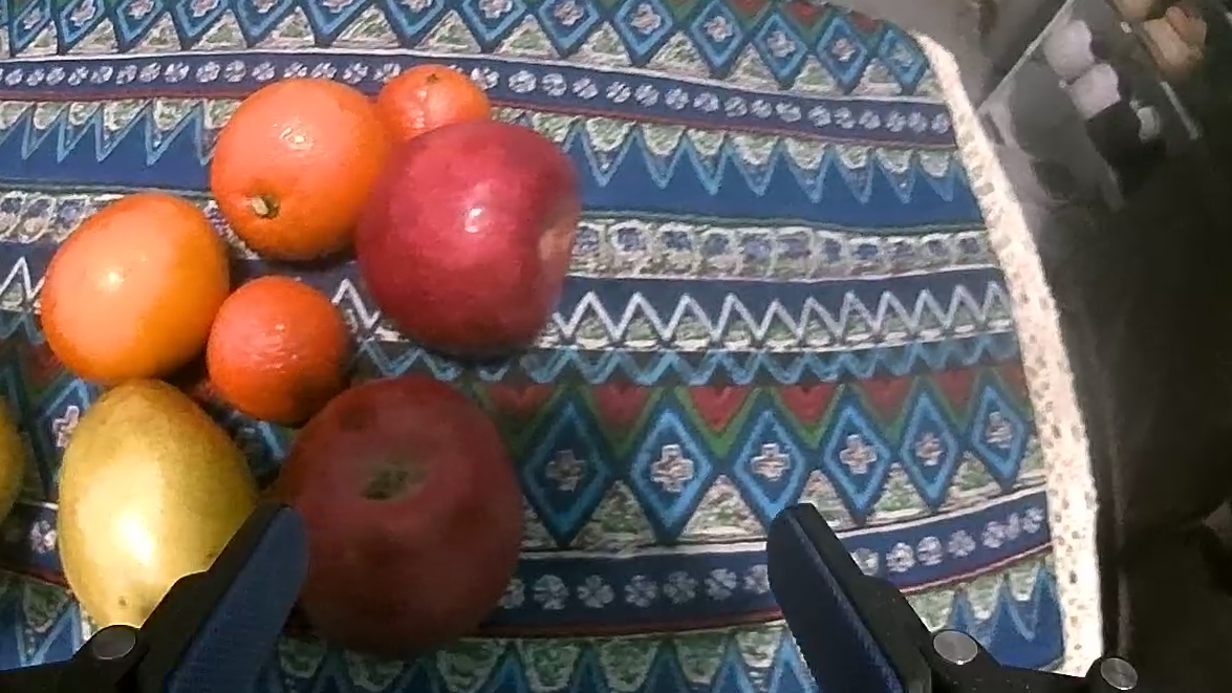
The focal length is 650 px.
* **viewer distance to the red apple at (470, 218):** 0.17 meters.
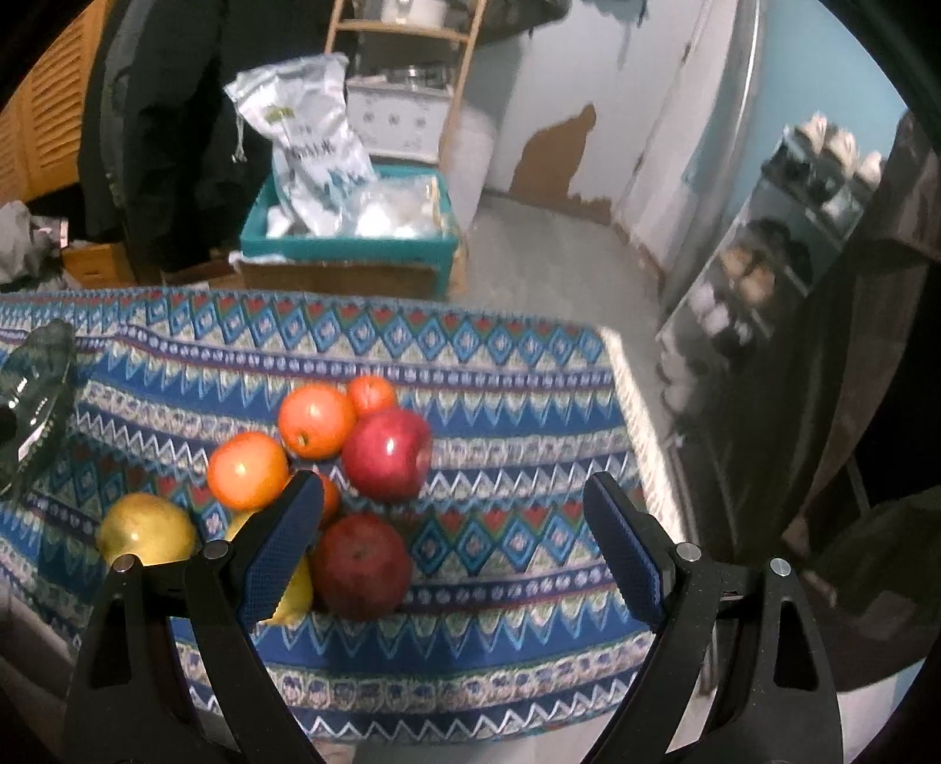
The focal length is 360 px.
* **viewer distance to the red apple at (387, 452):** 0.24 meters.
